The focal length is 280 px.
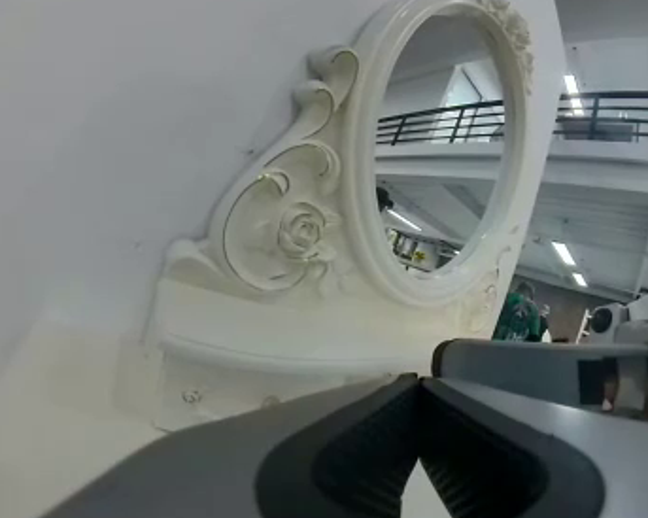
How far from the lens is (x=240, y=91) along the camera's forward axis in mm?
316

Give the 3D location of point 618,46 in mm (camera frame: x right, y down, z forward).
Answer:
(4164, -3328, 2079)

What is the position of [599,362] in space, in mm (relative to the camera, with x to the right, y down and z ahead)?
(115, 49, 82)

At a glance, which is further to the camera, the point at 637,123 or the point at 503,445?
the point at 637,123

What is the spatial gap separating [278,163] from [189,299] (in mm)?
176

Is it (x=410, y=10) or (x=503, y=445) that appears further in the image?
(x=410, y=10)

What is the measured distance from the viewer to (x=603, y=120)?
2219 mm

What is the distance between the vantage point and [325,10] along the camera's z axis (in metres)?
0.324

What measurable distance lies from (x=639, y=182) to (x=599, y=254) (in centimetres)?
225.3

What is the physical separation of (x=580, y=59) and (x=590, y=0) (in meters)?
1.028

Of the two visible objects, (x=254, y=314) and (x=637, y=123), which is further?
(x=637, y=123)

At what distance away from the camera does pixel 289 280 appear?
0.359 metres

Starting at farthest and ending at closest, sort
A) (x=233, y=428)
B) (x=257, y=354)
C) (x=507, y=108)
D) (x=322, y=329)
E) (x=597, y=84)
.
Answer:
(x=597, y=84) > (x=507, y=108) > (x=322, y=329) > (x=257, y=354) > (x=233, y=428)

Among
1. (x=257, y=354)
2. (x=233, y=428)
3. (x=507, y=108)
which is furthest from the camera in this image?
(x=507, y=108)

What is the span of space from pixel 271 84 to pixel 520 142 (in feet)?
2.062

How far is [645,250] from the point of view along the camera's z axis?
95.12 inches

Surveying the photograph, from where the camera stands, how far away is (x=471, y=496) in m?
0.069

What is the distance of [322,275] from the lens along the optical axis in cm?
38.6

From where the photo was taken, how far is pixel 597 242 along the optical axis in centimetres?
301.9

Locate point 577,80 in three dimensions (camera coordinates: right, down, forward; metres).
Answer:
(3.764, -2.890, 2.776)

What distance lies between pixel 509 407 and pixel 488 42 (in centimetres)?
76.5

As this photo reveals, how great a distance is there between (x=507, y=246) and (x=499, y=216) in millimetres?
88

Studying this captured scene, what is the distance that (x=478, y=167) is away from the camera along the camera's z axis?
295.6 centimetres
